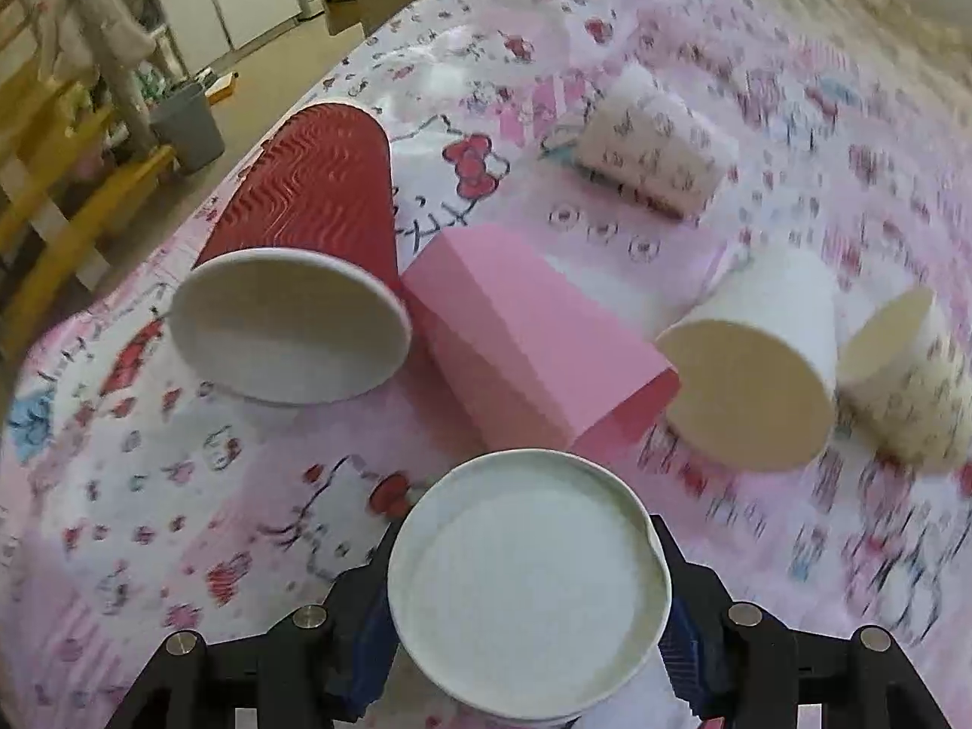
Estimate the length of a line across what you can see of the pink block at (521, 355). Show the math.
Actual size ≈ 5.2 cm
Edges: (471, 417), (576, 288)
Size in the image = √((576 - 471)² + (417 - 288)²) = 166 px
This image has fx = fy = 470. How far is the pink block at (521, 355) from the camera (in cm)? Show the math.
Distance = focal length · actual size / size in the image = 470 · 5.2 / 166 = 14.7 cm
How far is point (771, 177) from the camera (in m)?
0.265
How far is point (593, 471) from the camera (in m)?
0.097
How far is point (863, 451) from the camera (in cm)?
18.4
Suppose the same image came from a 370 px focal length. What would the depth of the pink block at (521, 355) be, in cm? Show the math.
Distance = focal length · actual size / size in the image = 370 · 5.2 / 166 = 11.6 cm
